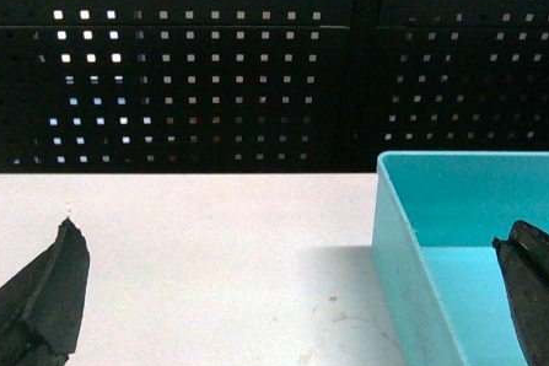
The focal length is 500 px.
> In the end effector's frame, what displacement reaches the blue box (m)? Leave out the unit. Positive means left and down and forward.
-0.097, +0.169, +0.099
